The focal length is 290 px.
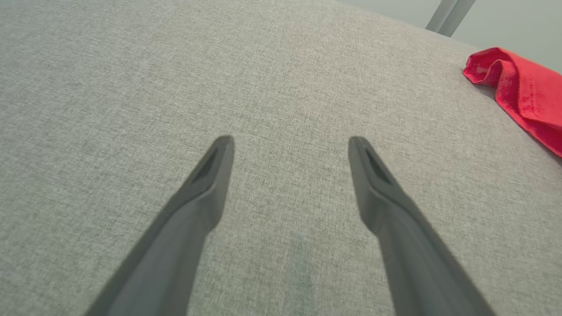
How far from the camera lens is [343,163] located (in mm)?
178

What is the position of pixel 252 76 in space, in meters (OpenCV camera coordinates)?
(-0.021, -0.062, 0.210)

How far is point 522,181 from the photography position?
19.9cm

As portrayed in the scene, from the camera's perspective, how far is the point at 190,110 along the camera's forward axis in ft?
0.591

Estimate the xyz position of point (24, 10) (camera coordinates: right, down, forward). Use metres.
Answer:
(-0.211, -0.121, 0.215)

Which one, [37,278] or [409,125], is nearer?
[37,278]

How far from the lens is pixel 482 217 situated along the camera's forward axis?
17.5 cm

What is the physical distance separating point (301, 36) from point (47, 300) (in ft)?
0.818

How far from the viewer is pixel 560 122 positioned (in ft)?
0.696

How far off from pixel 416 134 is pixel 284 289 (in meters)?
0.142

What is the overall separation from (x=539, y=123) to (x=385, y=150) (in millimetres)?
148

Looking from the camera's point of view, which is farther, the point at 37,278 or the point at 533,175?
the point at 533,175

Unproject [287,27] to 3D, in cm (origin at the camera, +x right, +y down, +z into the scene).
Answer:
(0.7, -12.6, 26.5)

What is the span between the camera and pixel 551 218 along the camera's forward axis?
18.5cm

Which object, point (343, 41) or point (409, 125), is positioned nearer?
point (409, 125)

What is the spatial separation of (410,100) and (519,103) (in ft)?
0.328

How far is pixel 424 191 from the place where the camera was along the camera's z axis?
0.177 m

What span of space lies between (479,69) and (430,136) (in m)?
0.130

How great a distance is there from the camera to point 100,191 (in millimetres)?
142

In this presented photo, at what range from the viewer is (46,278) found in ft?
0.397

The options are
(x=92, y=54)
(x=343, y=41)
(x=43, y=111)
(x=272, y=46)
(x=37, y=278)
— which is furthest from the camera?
(x=343, y=41)

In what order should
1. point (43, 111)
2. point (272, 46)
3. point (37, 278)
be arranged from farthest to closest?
point (272, 46), point (43, 111), point (37, 278)

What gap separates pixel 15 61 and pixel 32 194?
4.28 inches
